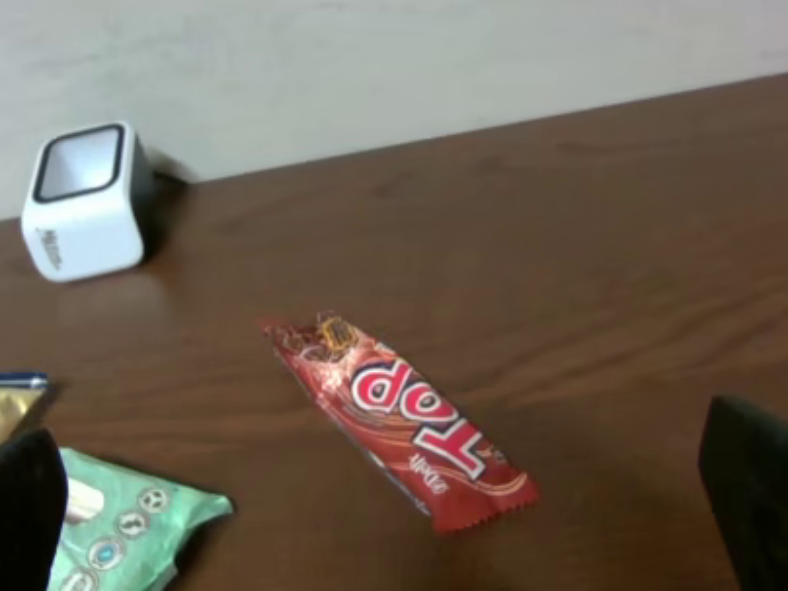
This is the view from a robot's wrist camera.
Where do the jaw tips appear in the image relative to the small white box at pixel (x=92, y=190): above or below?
Below

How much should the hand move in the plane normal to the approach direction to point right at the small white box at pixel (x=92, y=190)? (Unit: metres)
Left by 0.207 m and down by 0.095 m

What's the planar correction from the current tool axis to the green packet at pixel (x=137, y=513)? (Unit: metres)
Left by 0.095 m and down by 0.144 m

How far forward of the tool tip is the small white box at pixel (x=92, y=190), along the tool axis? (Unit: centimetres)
Approx. 37.6 cm

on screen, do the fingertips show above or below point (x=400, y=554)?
Above

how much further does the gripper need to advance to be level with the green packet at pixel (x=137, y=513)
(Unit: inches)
Approx. 4.7 in

